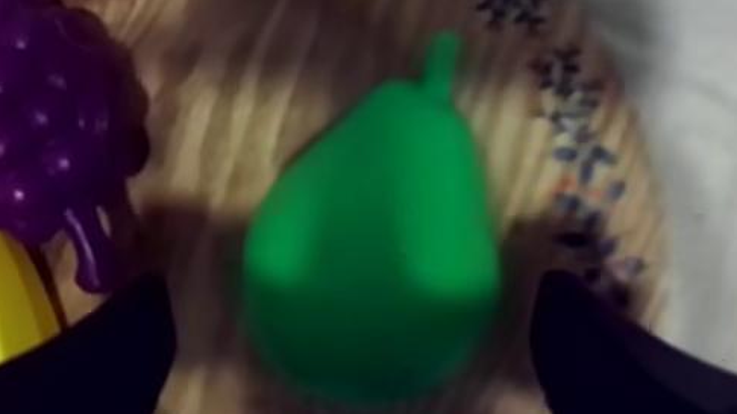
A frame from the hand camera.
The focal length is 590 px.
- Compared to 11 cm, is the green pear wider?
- no
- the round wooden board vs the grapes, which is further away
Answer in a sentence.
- My answer is the round wooden board.
